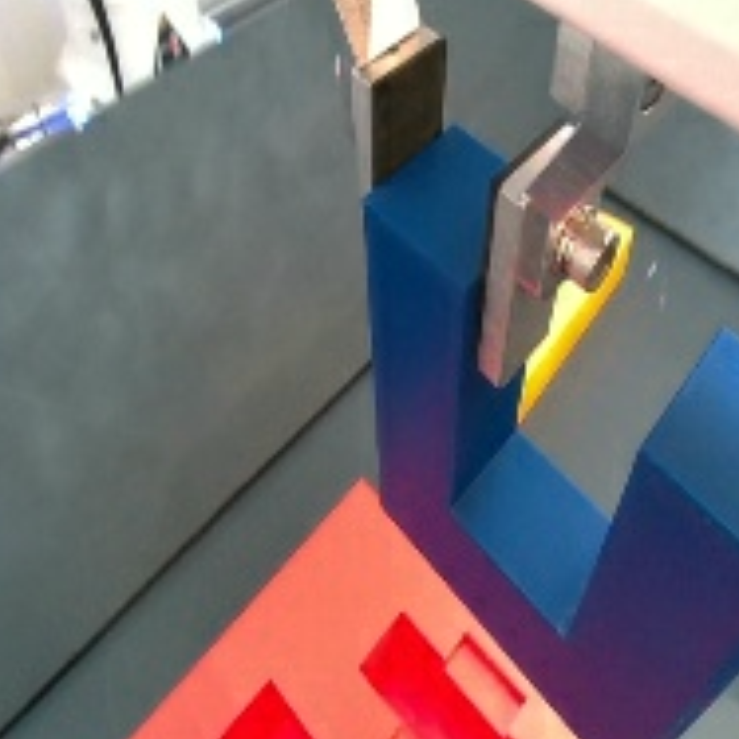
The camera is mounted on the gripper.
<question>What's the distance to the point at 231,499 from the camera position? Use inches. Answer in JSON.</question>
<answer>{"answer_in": 17.5}</answer>
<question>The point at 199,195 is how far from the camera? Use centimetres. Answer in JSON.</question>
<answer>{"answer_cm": 43.5}</answer>
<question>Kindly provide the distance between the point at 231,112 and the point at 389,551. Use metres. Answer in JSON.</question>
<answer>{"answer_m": 0.257}</answer>
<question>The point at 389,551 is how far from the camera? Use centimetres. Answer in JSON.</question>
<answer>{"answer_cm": 35.1}</answer>
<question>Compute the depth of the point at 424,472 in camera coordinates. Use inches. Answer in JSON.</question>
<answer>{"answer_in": 7.5}</answer>
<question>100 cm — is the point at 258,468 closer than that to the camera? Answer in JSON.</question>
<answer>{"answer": true}</answer>
